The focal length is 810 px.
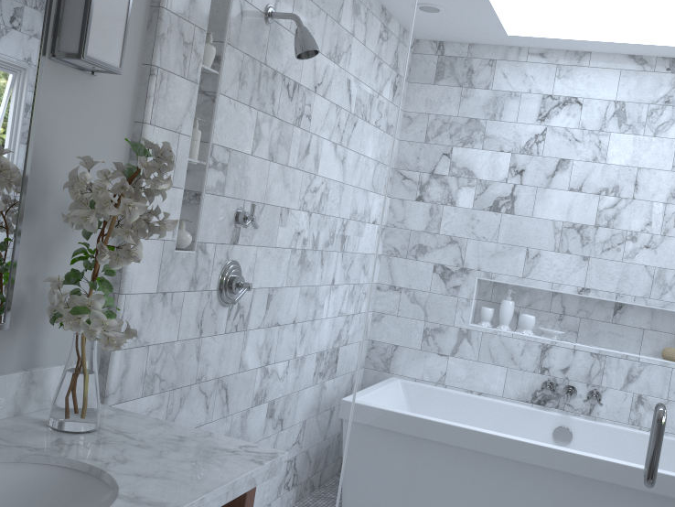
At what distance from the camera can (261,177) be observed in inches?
225

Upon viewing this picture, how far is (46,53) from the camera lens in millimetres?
1935

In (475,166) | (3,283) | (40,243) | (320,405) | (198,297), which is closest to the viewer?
(3,283)

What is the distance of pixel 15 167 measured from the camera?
1861mm

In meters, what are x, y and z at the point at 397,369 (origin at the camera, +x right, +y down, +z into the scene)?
(0.45, 0.87, 6.09)

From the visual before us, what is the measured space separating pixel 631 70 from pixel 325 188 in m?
2.77

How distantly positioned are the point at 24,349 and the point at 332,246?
4.06m

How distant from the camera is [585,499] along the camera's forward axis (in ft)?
15.4

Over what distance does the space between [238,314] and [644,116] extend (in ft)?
12.0

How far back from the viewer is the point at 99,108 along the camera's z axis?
2.15 m

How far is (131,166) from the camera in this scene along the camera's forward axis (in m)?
1.86

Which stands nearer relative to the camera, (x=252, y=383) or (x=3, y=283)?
(x=3, y=283)

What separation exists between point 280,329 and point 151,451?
3.55 meters

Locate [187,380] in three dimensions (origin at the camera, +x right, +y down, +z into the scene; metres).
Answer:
(-0.91, 0.77, 4.92)

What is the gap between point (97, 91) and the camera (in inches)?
83.8

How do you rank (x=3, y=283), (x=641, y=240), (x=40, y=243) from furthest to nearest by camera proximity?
1. (x=641, y=240)
2. (x=40, y=243)
3. (x=3, y=283)

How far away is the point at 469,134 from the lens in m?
6.78

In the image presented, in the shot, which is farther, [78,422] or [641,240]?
[641,240]

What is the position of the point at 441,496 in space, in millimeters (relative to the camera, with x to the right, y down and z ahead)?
(632, 1477, 4903)

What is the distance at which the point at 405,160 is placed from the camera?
6.86 meters

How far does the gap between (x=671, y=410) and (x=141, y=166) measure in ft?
15.7

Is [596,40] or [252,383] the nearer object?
[252,383]

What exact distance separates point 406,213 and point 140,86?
4495mm
